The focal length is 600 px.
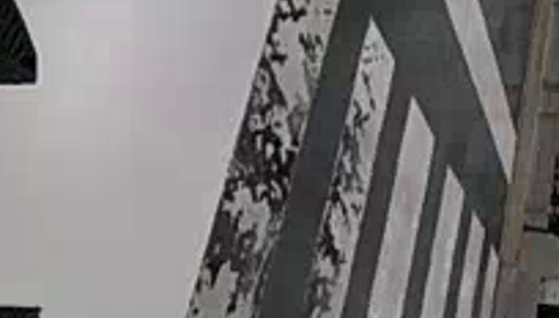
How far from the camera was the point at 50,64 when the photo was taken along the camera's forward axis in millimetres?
400

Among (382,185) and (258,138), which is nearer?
(258,138)

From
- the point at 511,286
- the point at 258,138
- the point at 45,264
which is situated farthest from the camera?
the point at 511,286

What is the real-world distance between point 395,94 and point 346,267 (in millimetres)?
999

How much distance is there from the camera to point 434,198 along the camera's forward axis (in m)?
3.98

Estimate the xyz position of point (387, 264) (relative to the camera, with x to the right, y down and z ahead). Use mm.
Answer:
(579, 573, 3237)

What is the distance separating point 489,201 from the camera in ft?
18.15

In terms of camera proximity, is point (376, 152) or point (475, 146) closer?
point (376, 152)

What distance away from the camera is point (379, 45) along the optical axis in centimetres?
299.4

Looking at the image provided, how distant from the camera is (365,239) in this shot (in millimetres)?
2953

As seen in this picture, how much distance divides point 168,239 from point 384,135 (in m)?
2.68

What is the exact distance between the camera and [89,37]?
429 mm

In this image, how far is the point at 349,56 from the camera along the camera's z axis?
2675mm

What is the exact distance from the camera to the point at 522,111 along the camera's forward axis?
21.598 feet

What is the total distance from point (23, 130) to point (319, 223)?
2156mm

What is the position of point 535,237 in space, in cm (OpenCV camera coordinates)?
(265.8, 82.2, 634.3)

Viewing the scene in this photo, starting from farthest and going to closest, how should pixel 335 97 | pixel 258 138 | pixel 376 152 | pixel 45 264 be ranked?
pixel 376 152, pixel 335 97, pixel 258 138, pixel 45 264

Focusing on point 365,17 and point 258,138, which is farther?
point 365,17

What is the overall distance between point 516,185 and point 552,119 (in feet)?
4.79

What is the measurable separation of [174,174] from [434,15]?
3.52 metres

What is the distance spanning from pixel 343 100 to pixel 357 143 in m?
0.25

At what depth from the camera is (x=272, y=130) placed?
83.90 inches

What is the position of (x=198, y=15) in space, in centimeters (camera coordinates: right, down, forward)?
(-7.3, -12.9, 53.8)
